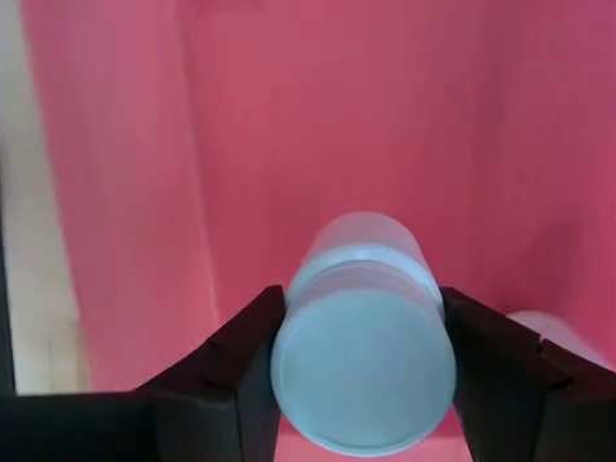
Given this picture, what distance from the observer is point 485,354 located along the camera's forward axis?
75mm

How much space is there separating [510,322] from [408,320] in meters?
0.023

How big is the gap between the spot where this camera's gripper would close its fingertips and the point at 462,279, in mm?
71

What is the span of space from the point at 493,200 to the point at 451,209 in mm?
16

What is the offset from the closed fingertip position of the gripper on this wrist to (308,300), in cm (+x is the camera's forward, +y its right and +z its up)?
(-3.1, -1.6, 0.6)

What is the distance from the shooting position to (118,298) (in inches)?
7.66

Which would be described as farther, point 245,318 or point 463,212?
point 463,212

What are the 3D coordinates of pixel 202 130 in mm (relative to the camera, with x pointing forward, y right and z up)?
(176, -44, 42)

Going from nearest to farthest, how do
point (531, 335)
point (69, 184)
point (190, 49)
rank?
point (531, 335), point (190, 49), point (69, 184)

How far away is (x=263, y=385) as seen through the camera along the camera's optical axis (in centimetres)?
7.7

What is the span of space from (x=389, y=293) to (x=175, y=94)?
5.51 inches

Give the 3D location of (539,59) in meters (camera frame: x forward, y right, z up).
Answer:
(0.145, 0.084, 0.062)

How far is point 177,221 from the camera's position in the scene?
182mm

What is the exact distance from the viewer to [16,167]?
19.9 centimetres

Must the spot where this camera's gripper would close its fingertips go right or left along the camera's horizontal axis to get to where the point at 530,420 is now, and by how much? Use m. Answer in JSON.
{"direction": "right", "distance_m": 0.018}

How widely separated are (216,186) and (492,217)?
0.113 meters

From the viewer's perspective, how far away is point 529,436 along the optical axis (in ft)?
0.204

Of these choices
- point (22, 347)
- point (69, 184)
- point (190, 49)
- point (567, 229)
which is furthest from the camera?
point (22, 347)

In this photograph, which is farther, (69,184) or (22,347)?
(22,347)

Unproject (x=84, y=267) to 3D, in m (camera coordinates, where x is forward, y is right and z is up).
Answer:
(0.198, -0.104, -0.017)

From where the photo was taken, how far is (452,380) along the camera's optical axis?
0.245ft

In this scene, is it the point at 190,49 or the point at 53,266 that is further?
the point at 53,266

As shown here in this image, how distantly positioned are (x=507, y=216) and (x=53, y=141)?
0.198 metres

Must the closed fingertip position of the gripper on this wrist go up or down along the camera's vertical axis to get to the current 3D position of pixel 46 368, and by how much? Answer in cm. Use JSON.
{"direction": "down", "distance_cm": 5.1}

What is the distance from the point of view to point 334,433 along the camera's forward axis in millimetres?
79

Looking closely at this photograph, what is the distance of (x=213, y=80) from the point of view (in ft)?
0.563
